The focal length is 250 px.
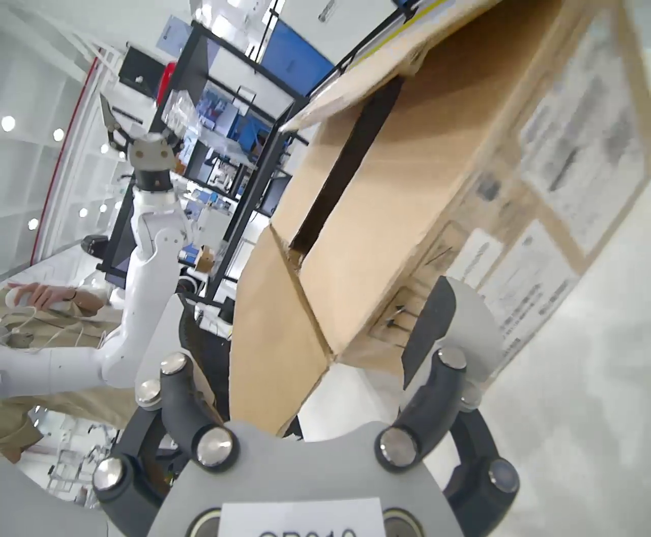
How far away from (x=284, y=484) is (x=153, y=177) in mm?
534

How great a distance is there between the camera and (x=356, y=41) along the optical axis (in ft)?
8.697

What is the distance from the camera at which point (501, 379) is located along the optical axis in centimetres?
19.5

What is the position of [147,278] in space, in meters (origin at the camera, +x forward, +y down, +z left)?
(0.508, 0.019, 0.343)

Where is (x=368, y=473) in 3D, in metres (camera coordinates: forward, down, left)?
(0.061, 0.051, -0.014)

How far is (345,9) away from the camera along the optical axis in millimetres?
2327

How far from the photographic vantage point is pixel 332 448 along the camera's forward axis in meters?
0.065

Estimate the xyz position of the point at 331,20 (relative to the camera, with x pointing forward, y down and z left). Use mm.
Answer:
(2521, -2758, -203)

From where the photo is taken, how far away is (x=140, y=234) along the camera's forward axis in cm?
48.3

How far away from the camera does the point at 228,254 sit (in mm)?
886

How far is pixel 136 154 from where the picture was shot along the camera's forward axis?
1.361 feet

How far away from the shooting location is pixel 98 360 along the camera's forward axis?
1.705 ft

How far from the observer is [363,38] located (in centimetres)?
258.6
